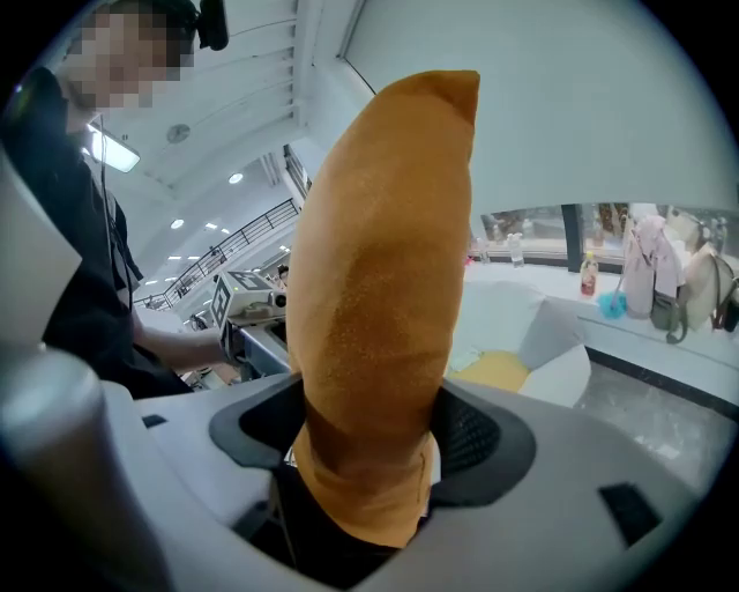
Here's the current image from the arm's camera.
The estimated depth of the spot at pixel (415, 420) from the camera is 6.9 centimetres.
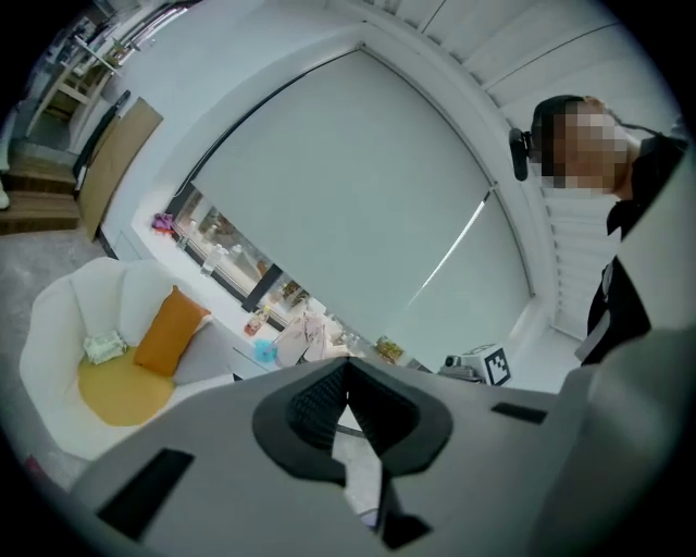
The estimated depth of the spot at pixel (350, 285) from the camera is 104.2 centimetres.
